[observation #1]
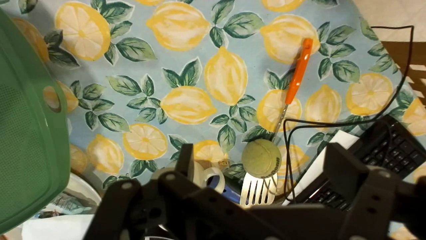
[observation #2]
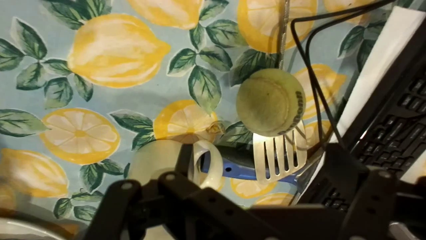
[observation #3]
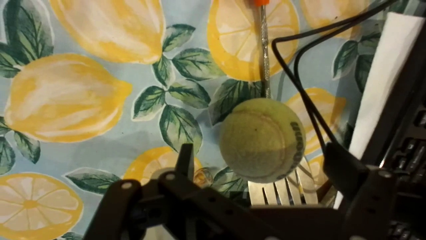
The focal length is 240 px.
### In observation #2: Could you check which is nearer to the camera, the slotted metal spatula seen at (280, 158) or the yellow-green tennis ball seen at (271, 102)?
The yellow-green tennis ball

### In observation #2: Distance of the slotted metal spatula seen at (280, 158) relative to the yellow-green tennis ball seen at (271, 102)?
4 inches

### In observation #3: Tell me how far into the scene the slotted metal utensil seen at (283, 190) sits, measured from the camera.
9 inches

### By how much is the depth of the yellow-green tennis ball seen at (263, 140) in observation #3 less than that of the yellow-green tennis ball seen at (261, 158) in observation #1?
9 inches

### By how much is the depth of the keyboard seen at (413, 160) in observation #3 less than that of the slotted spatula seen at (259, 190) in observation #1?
9 inches

